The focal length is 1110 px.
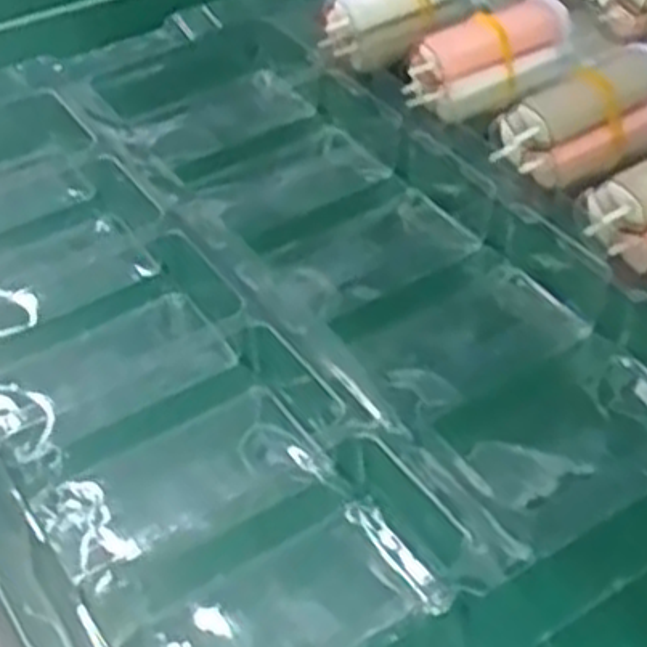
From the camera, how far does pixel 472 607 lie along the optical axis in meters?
0.276

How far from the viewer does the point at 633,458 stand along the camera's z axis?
0.313m

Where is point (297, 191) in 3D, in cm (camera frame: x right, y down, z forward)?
(-0.9, -4.8, 39.9)

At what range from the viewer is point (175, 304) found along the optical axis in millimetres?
360

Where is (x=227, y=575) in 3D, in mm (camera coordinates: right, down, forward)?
(-25, 64, 286)

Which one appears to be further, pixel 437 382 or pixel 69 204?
pixel 69 204

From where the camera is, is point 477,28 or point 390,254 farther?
point 477,28

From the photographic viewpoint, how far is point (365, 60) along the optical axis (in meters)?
0.453

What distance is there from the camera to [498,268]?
0.372 metres

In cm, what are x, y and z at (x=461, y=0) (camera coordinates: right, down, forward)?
(5.8, -13.5, 45.9)

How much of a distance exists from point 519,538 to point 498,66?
20.2 centimetres

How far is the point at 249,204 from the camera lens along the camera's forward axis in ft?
1.291

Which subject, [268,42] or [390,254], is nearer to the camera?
[390,254]

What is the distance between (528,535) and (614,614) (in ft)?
0.092

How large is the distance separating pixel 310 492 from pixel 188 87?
0.206 meters

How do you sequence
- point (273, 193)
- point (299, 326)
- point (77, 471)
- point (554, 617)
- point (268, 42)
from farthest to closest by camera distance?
point (268, 42) > point (273, 193) > point (299, 326) > point (77, 471) > point (554, 617)

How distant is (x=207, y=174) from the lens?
0.405 m

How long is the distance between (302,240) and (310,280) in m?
0.023

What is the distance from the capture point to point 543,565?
287 mm

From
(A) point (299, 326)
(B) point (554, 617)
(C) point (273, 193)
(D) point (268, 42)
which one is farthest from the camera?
(D) point (268, 42)

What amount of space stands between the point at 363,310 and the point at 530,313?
0.053 m

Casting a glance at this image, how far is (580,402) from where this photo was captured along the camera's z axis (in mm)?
329

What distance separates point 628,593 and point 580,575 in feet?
0.040
